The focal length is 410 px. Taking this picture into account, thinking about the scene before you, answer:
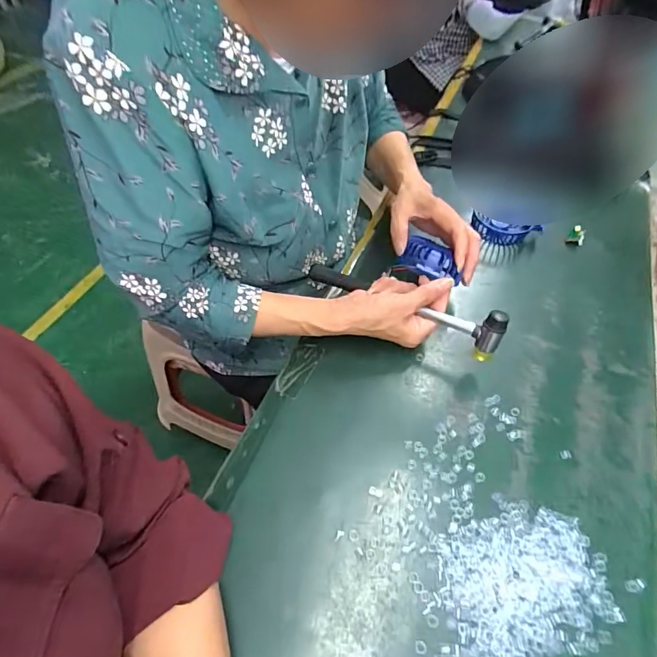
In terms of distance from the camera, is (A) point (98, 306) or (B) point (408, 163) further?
(A) point (98, 306)

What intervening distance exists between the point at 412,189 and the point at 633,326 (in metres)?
0.34

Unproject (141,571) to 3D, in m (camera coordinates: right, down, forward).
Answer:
(-0.138, 0.180, 0.305)

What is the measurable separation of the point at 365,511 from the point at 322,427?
0.315ft

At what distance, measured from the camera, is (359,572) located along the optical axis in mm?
375

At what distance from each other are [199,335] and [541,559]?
41.5cm

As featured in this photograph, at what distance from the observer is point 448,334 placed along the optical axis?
53.4cm

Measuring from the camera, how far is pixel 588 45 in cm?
75.7

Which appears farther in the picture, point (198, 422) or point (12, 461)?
point (198, 422)

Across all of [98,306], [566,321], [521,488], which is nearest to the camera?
[521,488]

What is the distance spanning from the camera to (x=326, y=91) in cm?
50.0

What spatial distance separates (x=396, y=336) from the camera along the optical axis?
0.47 meters

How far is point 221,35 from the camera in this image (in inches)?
13.68

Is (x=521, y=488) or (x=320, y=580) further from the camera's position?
(x=521, y=488)

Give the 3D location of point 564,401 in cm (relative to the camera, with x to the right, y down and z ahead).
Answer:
(27.6, 8.5, 48.3)

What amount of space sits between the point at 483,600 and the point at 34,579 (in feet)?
1.10

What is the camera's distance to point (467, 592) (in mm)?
361

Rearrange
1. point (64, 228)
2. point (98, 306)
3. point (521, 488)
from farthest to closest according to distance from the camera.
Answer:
point (64, 228) → point (98, 306) → point (521, 488)

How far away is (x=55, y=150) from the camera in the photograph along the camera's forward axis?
1.80m

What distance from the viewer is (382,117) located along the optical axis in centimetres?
65.0

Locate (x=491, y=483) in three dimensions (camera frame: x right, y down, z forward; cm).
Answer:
(16.7, 15.9, 42.2)

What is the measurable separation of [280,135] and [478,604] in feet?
1.62

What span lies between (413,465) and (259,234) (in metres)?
0.31
